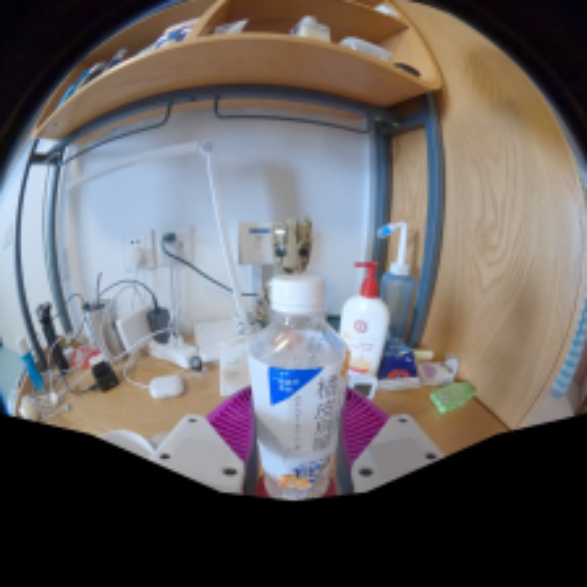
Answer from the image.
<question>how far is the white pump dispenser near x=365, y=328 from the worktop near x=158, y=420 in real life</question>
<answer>roughly 33.6 cm</answer>
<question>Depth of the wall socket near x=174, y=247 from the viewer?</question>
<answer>42.5 cm from the camera.</answer>
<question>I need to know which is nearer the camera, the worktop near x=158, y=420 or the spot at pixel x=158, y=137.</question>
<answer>Looks like the worktop near x=158, y=420.</answer>
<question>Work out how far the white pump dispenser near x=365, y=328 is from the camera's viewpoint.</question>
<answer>I'd estimate 32.3 cm.</answer>
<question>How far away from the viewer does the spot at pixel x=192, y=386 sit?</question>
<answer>32.7 cm or so.</answer>
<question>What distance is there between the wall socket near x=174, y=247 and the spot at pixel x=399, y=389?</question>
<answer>That's roughly 50.3 cm.</answer>
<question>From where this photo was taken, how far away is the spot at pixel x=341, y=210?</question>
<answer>Around 51.2 cm.</answer>
